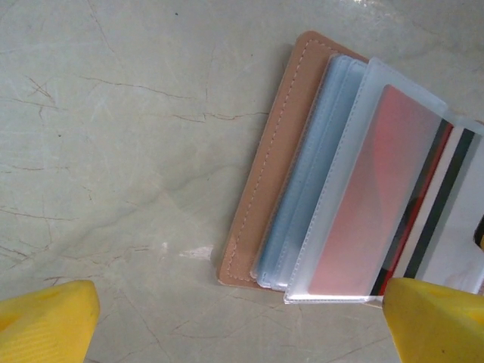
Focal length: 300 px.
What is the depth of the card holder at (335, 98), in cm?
12.1
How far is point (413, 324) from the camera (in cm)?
7.9
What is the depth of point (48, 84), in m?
0.10
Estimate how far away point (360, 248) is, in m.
0.13
